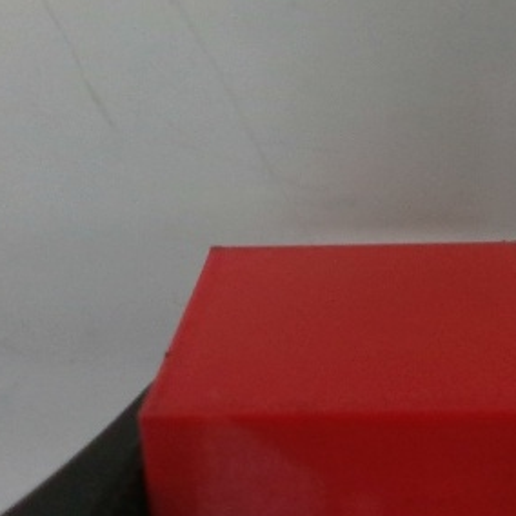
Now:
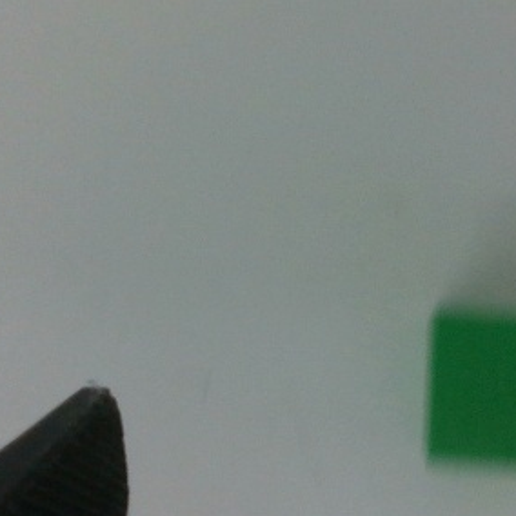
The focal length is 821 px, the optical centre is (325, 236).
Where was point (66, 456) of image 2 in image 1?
on the gripper
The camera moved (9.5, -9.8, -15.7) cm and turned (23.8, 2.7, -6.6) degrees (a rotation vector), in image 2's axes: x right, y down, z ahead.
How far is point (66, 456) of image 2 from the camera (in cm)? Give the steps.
Match in image 1: it moves with the camera, so can't triangulate
Depth by eye ≈ 9.7 cm
